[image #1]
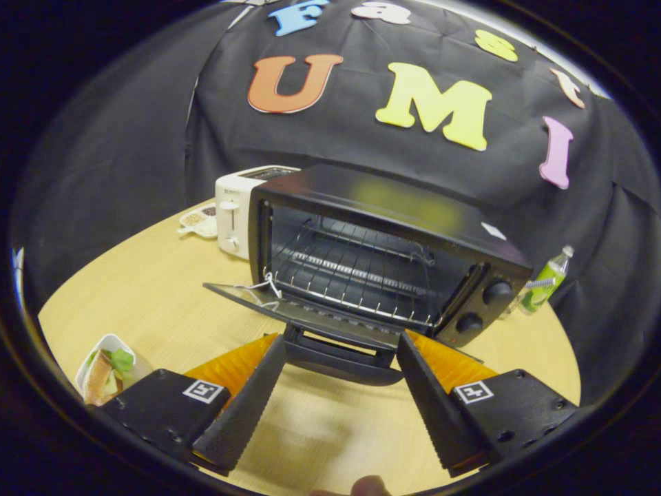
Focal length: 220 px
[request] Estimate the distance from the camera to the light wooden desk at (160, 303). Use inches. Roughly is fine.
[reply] 10
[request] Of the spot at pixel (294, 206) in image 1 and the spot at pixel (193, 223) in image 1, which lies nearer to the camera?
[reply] spot at pixel (294, 206) in image 1
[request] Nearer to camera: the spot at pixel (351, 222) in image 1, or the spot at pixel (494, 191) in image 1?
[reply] spot at pixel (351, 222) in image 1
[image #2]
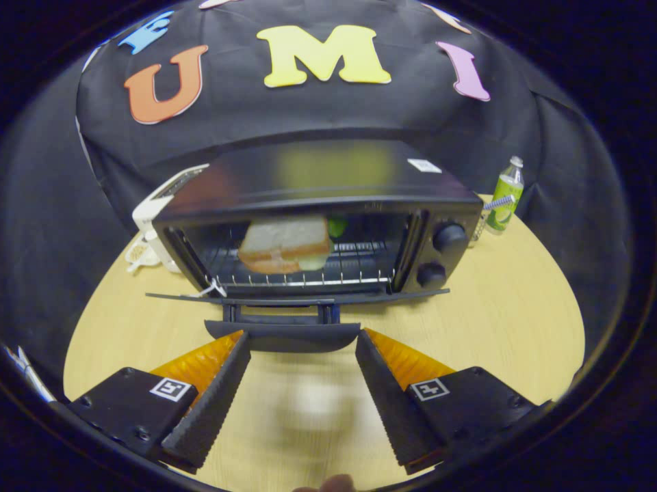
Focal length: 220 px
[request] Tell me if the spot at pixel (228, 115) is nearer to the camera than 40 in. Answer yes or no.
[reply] Yes.
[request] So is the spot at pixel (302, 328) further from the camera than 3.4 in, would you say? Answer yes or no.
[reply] Yes.
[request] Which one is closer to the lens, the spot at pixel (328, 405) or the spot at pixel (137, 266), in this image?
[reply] spot at pixel (328, 405)
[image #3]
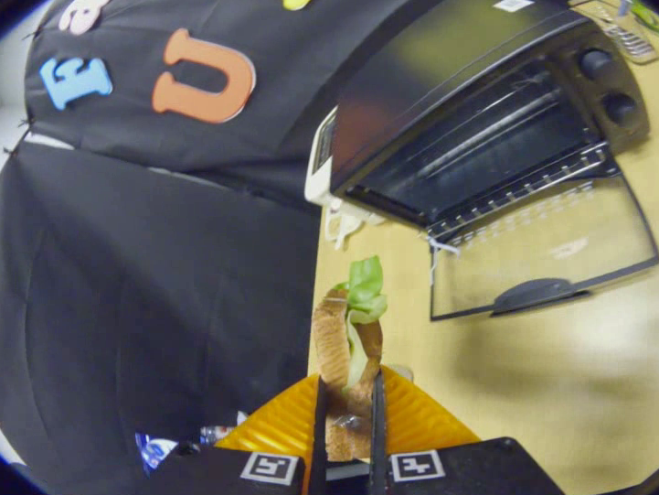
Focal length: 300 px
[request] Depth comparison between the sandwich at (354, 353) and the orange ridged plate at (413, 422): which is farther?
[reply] sandwich
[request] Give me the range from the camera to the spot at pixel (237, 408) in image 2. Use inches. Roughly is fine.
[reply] 6
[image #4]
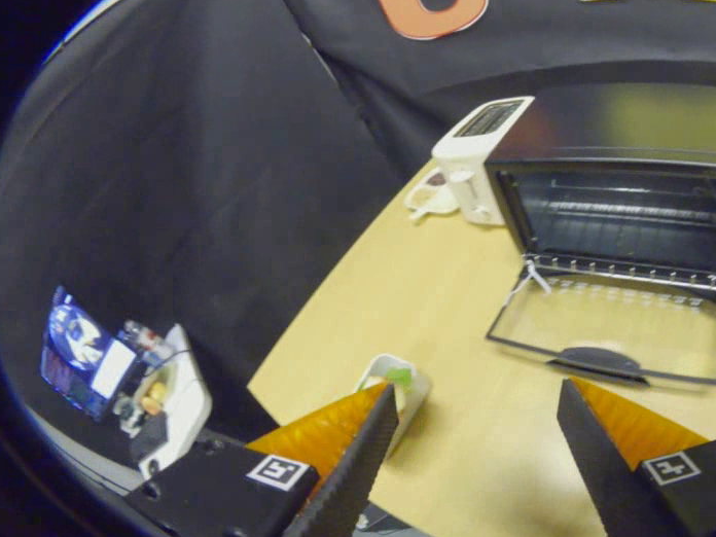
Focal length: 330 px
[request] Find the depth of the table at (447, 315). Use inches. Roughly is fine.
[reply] 17
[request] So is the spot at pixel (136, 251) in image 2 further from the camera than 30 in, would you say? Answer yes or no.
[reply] No.
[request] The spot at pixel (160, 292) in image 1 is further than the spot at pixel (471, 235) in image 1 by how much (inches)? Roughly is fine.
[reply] 3
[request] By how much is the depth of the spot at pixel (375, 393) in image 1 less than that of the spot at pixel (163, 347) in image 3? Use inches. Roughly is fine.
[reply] 27
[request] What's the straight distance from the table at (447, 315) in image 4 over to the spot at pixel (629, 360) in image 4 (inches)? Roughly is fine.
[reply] 10
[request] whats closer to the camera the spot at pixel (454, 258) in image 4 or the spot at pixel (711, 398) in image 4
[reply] spot at pixel (711, 398) in image 4
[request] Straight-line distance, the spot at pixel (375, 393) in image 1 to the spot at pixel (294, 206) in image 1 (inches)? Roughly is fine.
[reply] 11
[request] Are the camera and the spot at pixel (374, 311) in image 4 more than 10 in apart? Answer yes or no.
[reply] Yes.
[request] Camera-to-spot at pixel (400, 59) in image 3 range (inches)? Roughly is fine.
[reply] 11
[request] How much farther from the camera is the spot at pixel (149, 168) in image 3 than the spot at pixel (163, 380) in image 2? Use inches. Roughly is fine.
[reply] 31
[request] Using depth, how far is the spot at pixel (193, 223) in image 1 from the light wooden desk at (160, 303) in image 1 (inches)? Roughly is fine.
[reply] 11
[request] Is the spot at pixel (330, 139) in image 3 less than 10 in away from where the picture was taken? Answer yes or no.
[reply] No.
